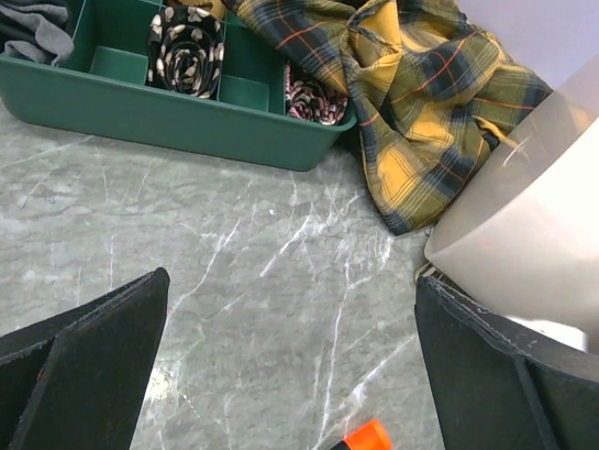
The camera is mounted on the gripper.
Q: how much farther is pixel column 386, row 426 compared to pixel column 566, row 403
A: 294 mm
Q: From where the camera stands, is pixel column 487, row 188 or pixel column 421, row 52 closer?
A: Pixel column 487, row 188
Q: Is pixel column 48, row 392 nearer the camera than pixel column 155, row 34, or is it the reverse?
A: Pixel column 48, row 392
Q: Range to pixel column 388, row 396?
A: 368 mm
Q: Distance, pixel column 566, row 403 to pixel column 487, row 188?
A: 325 mm
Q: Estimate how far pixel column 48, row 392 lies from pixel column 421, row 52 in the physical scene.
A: 421 mm
